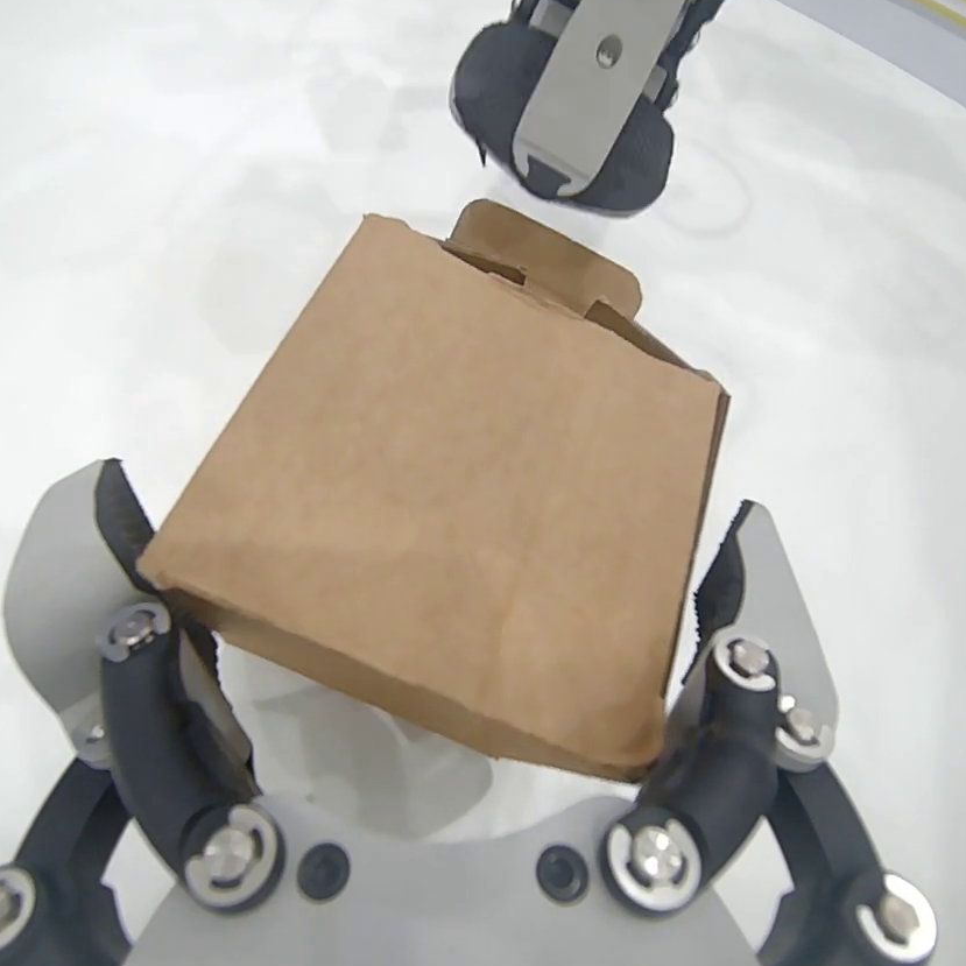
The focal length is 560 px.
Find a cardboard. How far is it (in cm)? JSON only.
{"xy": [450, 506], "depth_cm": 8.8}
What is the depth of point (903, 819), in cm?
17.0
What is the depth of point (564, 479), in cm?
9.3
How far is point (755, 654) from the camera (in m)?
0.084
